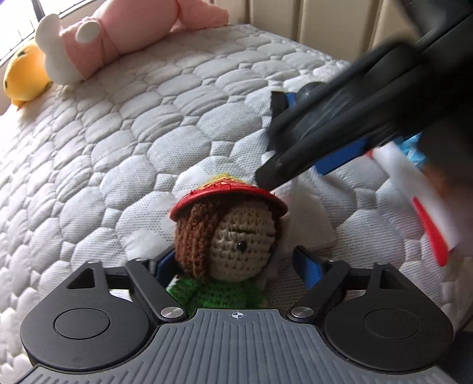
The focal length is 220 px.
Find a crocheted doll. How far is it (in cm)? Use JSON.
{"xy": [229, 228], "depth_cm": 11.7}
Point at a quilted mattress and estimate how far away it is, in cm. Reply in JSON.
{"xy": [99, 159], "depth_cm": 25.3}
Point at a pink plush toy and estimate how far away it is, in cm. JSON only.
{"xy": [122, 27], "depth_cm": 35.3}
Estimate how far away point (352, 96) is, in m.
0.066
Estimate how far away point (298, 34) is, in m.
0.409
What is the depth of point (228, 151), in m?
0.237
